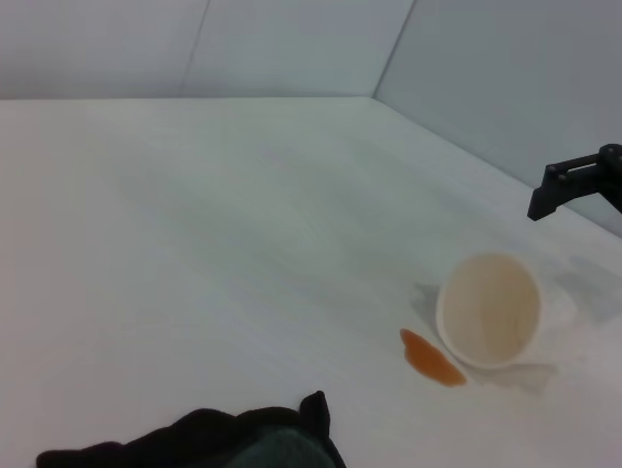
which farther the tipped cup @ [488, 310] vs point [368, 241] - Point [368, 241]
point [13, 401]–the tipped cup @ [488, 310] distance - 280 mm
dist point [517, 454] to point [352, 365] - 98 mm
